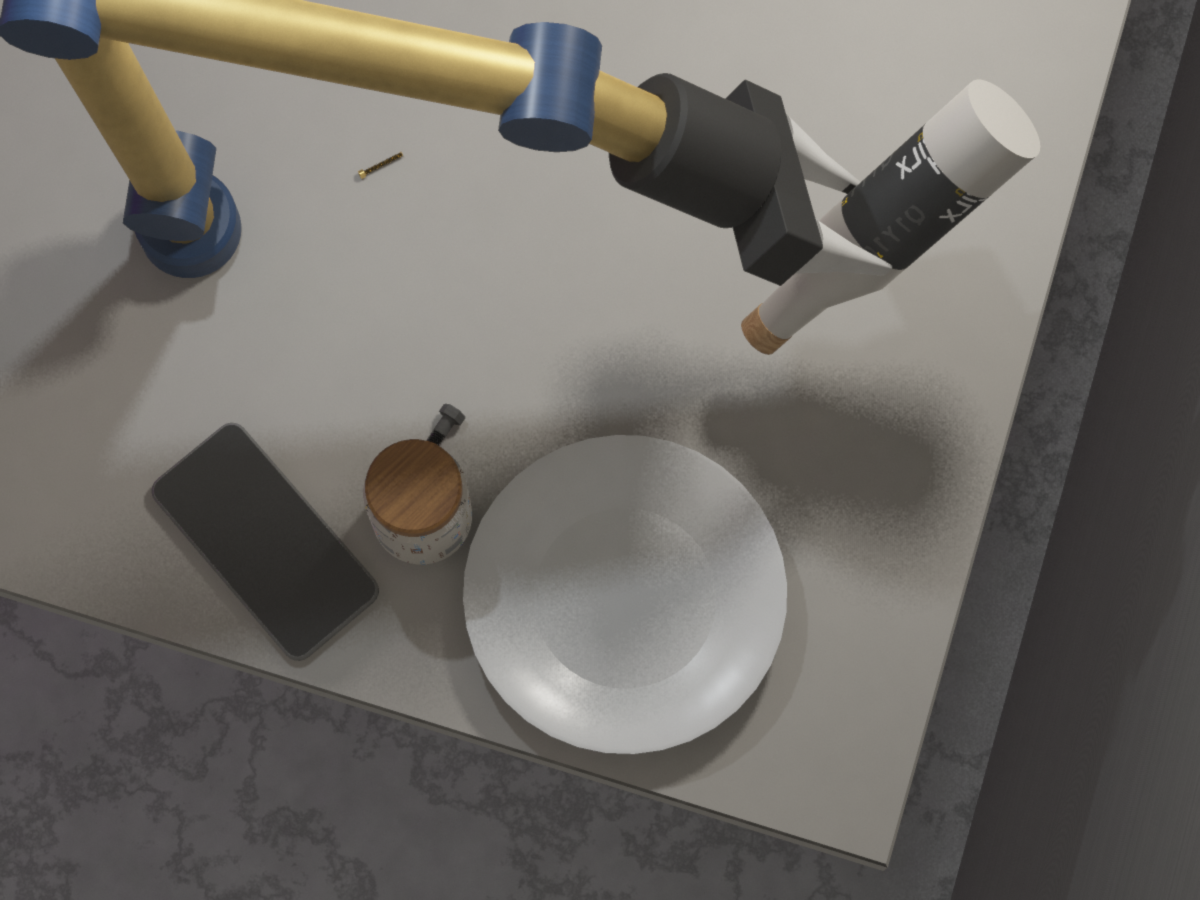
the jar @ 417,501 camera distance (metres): 1.63
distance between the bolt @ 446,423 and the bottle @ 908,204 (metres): 0.36
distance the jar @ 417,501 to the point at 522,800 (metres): 0.95
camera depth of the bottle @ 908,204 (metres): 1.57
